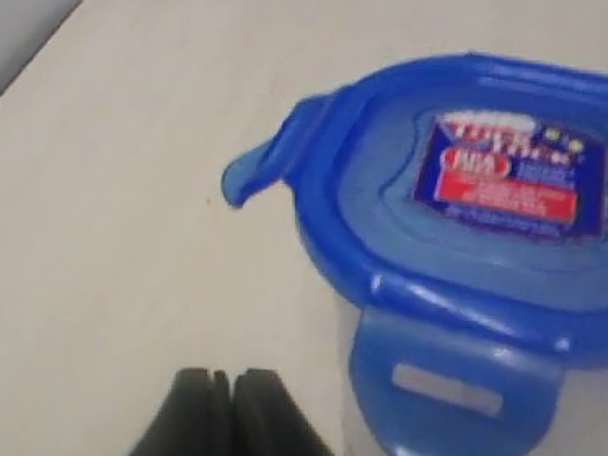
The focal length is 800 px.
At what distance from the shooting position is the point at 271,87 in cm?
49.5

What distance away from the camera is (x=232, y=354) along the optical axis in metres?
0.351

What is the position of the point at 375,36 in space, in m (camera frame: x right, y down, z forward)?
(0.046, -0.124, 0.531)

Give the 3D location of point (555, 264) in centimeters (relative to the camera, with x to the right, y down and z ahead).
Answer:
(4.4, 0.7, 14.8)

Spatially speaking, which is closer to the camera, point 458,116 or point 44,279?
point 458,116

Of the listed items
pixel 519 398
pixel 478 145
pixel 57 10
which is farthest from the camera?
pixel 57 10

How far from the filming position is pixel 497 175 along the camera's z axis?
0.165 m

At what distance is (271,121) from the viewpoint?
470 millimetres

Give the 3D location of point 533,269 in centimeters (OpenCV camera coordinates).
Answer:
(4.1, 0.7, 14.7)

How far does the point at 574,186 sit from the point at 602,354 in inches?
1.54

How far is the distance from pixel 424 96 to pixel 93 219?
269 mm

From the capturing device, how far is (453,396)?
0.138 meters

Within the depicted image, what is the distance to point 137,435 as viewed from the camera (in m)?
0.322

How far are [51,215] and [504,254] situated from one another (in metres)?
0.317

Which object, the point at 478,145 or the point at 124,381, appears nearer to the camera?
the point at 478,145

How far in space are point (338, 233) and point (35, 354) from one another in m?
0.244

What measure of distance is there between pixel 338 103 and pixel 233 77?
0.332 metres

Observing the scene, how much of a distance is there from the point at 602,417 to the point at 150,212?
0.979 feet

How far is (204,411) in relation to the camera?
9.8 centimetres

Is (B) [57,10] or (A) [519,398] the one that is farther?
(B) [57,10]

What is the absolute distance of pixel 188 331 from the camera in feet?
1.180

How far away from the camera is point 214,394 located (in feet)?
0.341

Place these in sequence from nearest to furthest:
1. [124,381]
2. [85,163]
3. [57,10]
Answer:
[124,381] → [85,163] → [57,10]
